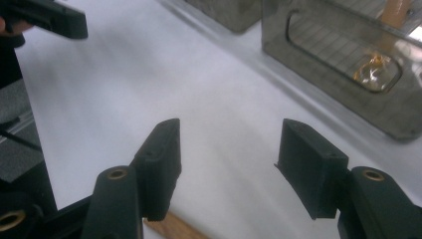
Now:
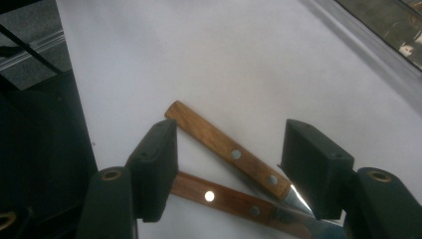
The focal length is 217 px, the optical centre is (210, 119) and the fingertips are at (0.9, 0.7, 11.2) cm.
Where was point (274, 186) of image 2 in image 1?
out of view
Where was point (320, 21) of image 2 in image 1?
[281, 90]
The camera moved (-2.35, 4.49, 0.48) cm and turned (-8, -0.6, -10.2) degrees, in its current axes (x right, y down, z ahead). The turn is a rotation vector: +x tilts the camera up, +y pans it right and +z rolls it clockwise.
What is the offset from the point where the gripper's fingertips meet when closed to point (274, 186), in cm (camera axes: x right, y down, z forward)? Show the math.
Match in image 1: out of view, so can't triangulate
Depth by eye ~ 12.9 cm
Right of the camera = (x - centre x) * depth / focal length = (274 - 210) * 12.9 / 217 = 3.8 cm
Down from the camera = (y - centre y) * depth / focal length = (186 - 119) * 12.9 / 217 = 4.0 cm
From the fingertips = (right, down, depth) - fingertips = (3.8, 4.0, 12.9) - (0.9, 0.7, 11.2) = (2.9, 3.3, 1.7) cm
If I closed now, would that point be between the fingertips? no
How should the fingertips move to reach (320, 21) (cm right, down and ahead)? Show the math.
Match in image 1: (281, 90)
Lens distortion: small
Corrected for the turn = (281, 90) rotated by (8, 0.6, 10.2) degrees = (292, 72)
Disparity in y = 72 - 21 = 51 px
Pixels from centre = 72 - 119 = -47 px
Depth = (focal length * move down - pixels from centre * move ahead) / disparity = (217 * 4.49 - (-47) * 0.48) / 51 = (974.33 - (-22.56)) / 51 = 996.89 / 51 = 19.5 cm
Right of the camera = (x - centre x) * depth / focal length = (320 - 210) * 19.5 / 217 = 9.9 cm
Down from the camera = (y - centre y) * depth / focal length = (21 - 119) * 19.5 / 217 = -8.8 cm
From the fingertips = (right, down, depth) - fingertips = (9.9, -8.8, 19.5) - (0.9, 0.7, 11.2) = (9.0, -9.5, 8.3) cm
If I closed now, would that point be between the fingertips? no
